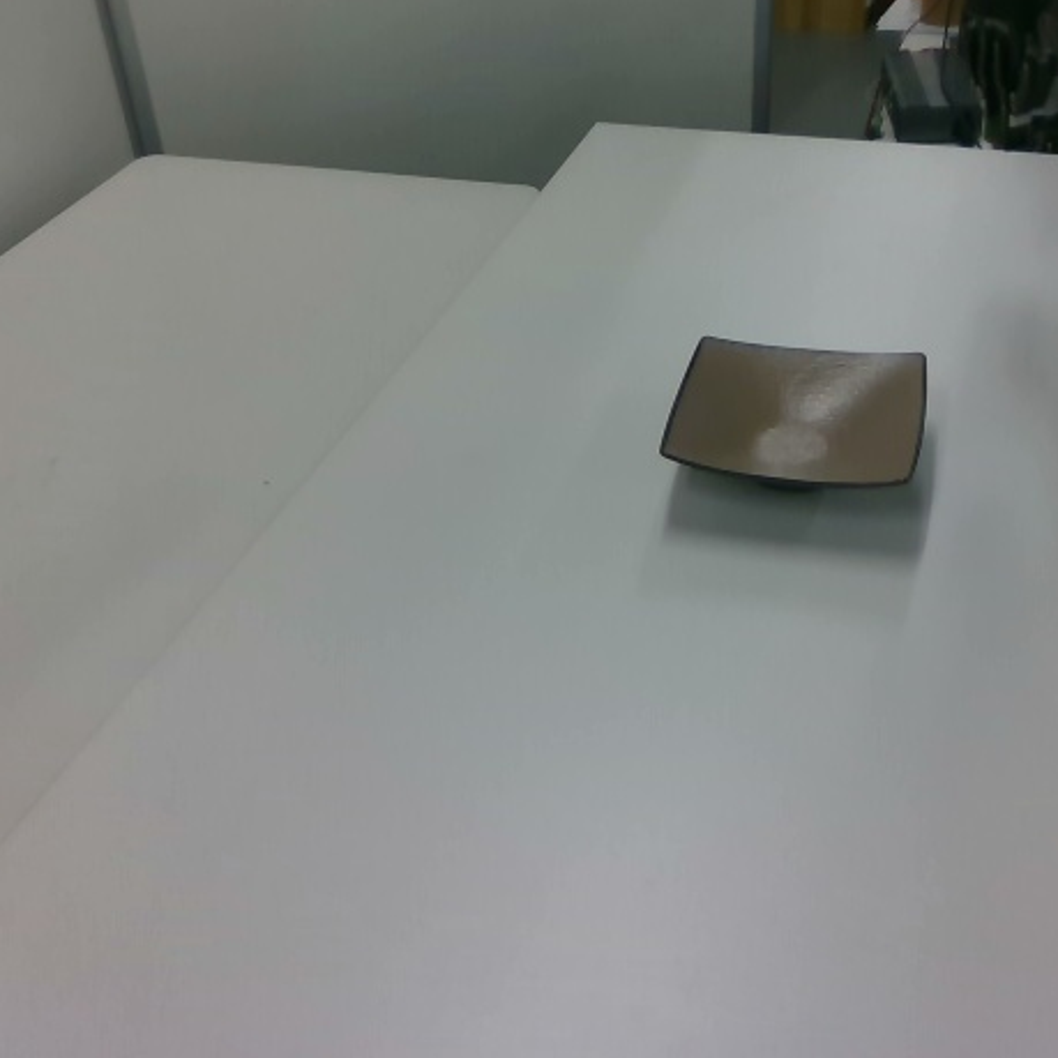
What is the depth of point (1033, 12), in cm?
121.8
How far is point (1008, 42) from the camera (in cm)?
124.2
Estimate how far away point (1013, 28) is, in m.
1.232
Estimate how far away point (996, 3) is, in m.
1.216
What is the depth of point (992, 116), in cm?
132.3
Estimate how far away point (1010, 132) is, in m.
1.293
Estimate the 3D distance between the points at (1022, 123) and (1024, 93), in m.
0.053
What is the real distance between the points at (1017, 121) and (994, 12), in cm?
10.8
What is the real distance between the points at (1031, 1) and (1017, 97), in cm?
8.2
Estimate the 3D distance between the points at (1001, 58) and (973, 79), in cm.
7.0
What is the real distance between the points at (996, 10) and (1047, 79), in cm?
7.5
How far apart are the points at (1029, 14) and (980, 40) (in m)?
0.060
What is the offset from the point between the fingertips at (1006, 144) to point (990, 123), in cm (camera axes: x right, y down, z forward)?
-1.4, -2.0, 0.2
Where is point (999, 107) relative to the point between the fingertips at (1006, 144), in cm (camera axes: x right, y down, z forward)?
-0.8, -3.3, -0.5
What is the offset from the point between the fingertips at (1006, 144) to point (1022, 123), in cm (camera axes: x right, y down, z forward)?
0.2, -0.9, -3.8
